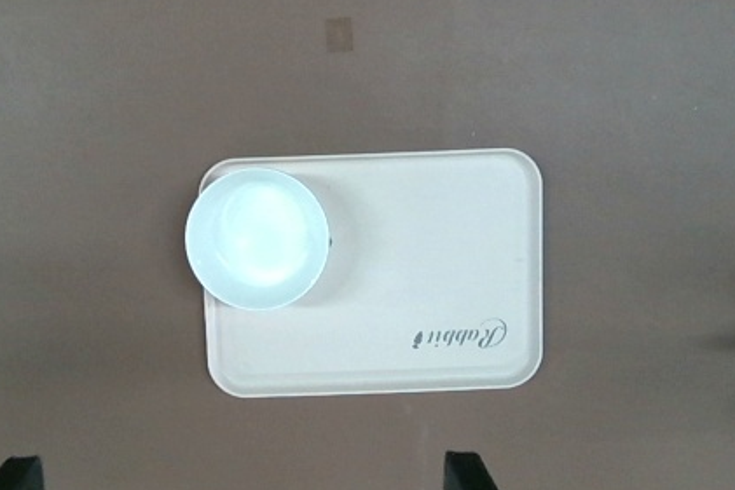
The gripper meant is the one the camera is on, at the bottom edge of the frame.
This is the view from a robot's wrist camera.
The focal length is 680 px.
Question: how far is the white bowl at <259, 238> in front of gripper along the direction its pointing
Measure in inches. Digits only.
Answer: 17.0

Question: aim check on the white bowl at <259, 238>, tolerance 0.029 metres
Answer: Yep.

